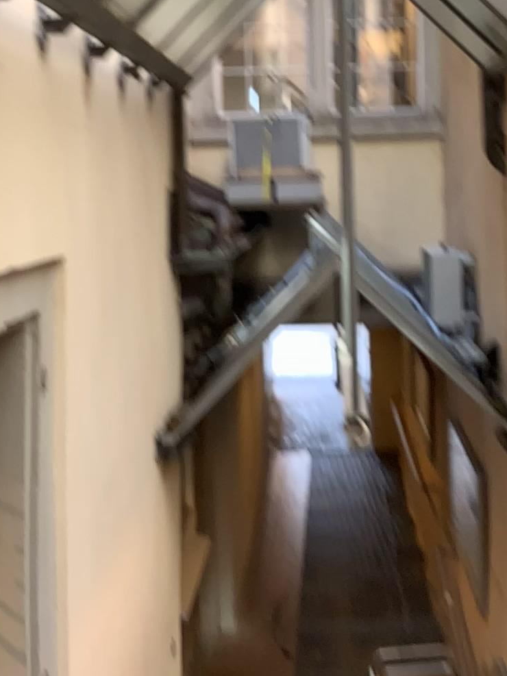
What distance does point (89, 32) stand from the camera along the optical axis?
141 inches

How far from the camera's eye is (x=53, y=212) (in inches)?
138

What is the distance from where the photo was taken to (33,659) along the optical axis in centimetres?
362

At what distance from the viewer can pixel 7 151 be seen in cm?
301

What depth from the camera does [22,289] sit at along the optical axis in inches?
137

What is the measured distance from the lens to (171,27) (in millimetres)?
4223

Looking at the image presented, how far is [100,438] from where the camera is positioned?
4.28 metres
